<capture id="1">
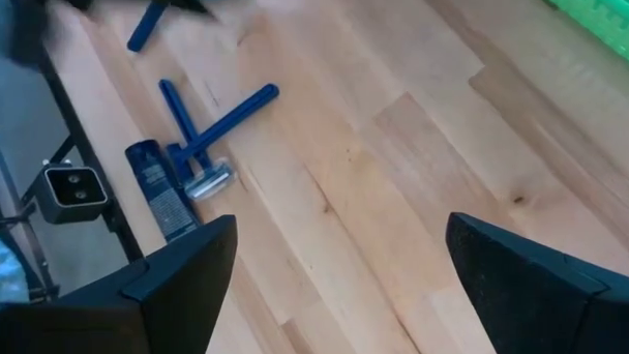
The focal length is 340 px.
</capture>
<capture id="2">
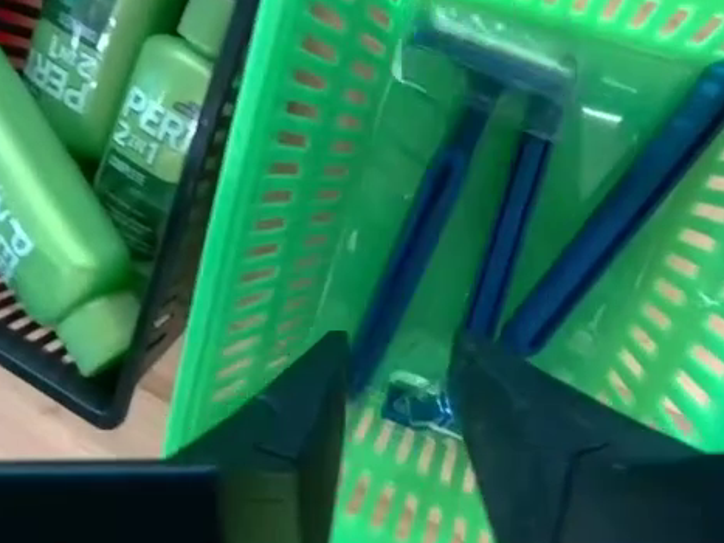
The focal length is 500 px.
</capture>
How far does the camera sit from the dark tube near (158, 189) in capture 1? 282 millimetres.
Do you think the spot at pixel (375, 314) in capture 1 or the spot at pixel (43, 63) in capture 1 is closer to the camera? The spot at pixel (375, 314) in capture 1.
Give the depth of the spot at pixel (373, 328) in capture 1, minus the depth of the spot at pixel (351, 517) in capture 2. 98 millimetres.
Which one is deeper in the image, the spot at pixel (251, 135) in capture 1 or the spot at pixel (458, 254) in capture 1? The spot at pixel (251, 135) in capture 1.
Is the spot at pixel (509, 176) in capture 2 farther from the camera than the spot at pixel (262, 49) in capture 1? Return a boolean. False
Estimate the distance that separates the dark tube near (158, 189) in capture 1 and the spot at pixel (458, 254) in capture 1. 252 millimetres.
